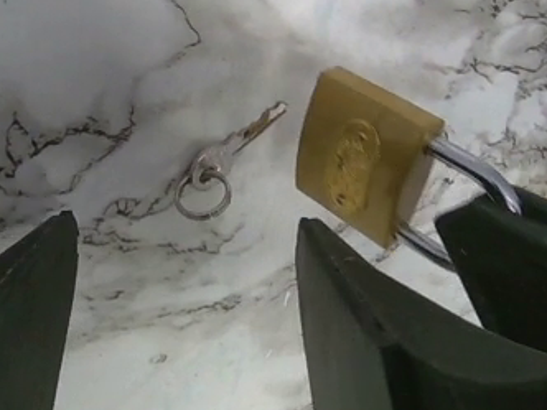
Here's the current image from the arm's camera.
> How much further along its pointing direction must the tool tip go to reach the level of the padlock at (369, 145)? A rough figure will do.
Roughly 17 millimeters
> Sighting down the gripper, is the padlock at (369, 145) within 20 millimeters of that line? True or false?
False
